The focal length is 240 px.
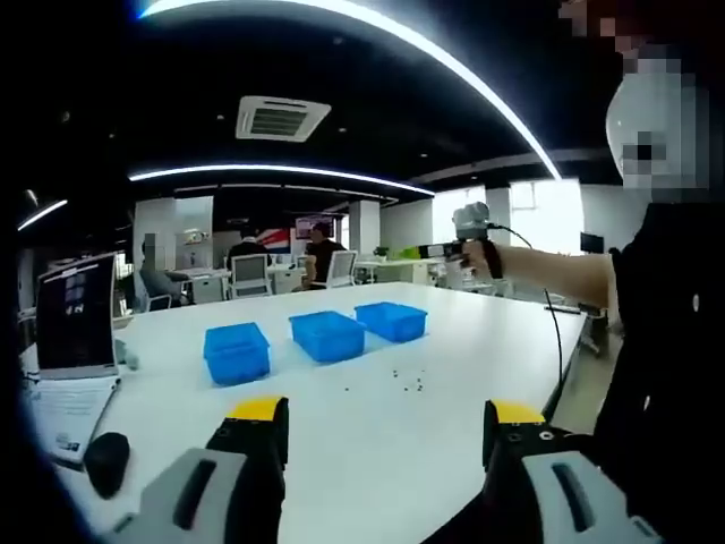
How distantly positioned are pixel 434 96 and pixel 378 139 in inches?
47.36

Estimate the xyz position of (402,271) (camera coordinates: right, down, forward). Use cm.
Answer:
(44.4, -41.5, 459.6)

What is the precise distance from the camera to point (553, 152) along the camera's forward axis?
8.245 feet

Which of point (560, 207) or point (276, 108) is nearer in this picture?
point (276, 108)

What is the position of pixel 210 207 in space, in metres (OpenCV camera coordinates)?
(-2.891, -1.450, 3.135)

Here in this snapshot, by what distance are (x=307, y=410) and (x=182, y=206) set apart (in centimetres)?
439.8

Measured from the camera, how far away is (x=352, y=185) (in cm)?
474.6

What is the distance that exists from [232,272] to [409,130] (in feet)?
9.20

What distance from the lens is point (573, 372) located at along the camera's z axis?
1416mm

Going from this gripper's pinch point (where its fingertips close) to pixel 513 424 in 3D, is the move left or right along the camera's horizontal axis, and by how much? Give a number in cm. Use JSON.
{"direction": "right", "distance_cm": 5.8}

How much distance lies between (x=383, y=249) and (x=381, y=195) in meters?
1.36

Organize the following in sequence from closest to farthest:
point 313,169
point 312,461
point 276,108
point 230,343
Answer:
point 312,461, point 230,343, point 276,108, point 313,169

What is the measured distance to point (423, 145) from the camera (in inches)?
119.93

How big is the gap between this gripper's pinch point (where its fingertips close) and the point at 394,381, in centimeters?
25.4

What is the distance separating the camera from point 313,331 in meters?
0.55

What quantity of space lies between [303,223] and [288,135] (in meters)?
1.42

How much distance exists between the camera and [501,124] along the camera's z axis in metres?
2.17

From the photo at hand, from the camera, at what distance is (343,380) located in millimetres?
362

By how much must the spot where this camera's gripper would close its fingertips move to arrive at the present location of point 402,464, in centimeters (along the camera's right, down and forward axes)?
(2.5, 11.7, 6.7)

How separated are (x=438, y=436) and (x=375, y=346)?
29.0 cm

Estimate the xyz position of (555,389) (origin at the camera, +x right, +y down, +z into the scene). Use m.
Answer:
(0.279, 0.153, 0.281)

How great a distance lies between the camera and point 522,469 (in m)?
0.05

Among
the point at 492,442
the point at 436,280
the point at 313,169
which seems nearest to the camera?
the point at 492,442

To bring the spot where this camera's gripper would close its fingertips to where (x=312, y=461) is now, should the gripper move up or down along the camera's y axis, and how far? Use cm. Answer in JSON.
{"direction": "down", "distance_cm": 11.8}

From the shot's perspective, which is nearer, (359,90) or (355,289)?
(355,289)

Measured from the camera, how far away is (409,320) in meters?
0.54

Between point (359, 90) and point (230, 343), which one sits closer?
point (230, 343)
